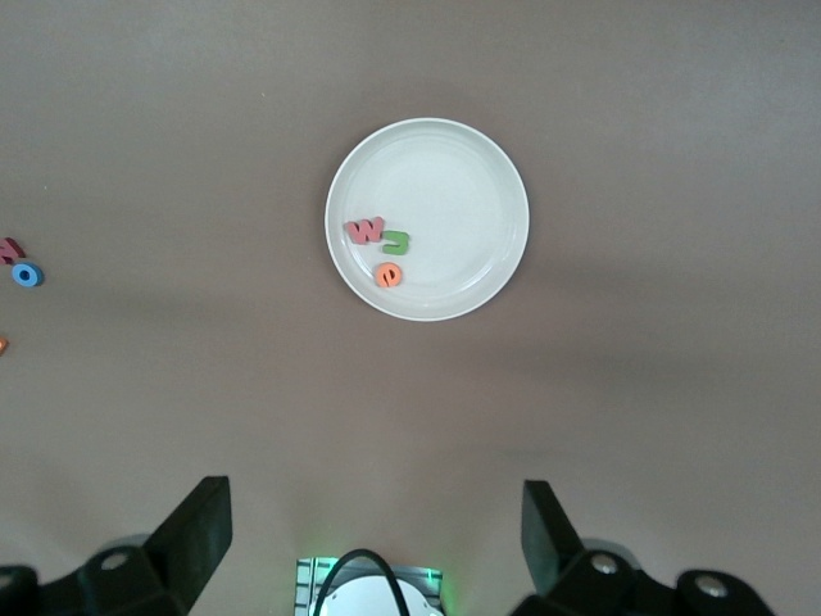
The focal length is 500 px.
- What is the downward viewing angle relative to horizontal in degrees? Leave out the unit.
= 70
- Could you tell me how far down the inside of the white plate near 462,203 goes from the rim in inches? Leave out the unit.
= 0.8
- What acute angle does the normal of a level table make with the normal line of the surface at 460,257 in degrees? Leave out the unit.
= 2
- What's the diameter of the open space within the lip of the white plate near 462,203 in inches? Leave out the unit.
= 7.4
